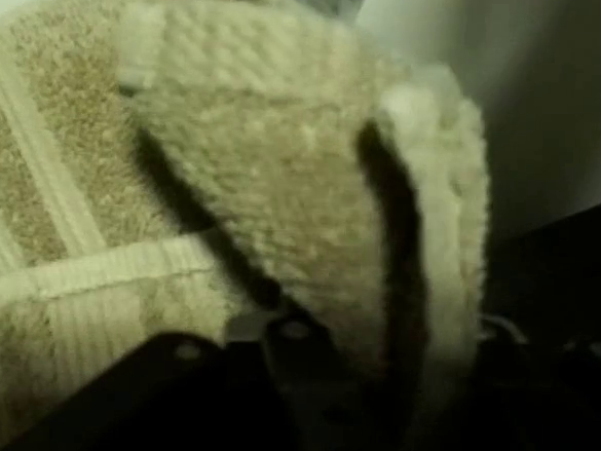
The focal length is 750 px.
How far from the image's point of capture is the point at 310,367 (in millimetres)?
118

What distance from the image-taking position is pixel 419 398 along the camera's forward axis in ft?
0.446

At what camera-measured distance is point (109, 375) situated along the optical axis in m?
0.111

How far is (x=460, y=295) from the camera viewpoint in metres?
0.134

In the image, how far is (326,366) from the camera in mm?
118

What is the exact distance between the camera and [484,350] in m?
0.128

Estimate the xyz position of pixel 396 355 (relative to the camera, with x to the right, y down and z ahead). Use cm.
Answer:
(1.7, 2.4, 14.5)

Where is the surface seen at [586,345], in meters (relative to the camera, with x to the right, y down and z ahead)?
(0.046, 0.020, 0.130)

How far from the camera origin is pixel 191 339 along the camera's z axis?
122 millimetres

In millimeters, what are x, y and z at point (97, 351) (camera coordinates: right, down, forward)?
(-48, 30, 172)

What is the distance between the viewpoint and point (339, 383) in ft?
0.352

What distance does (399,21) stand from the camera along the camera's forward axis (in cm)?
35.0
